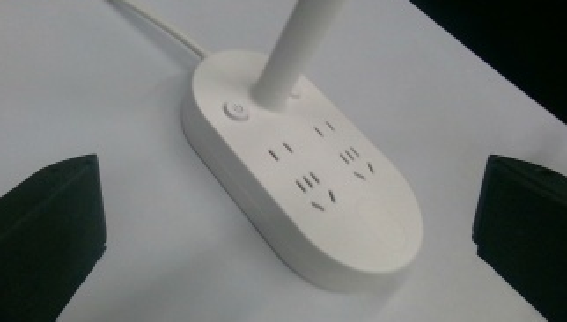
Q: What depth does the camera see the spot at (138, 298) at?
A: Somewhere near 174 millimeters.
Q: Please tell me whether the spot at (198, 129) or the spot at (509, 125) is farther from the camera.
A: The spot at (509, 125), by depth.
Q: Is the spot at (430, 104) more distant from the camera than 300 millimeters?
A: yep
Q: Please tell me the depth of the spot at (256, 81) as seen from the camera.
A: I'd say 255 millimeters.
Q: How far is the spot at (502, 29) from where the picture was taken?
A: The camera is 622 millimeters from the spot at (502, 29).
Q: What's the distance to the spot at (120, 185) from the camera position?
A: 203 millimeters.
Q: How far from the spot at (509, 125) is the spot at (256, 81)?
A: approx 337 millimeters
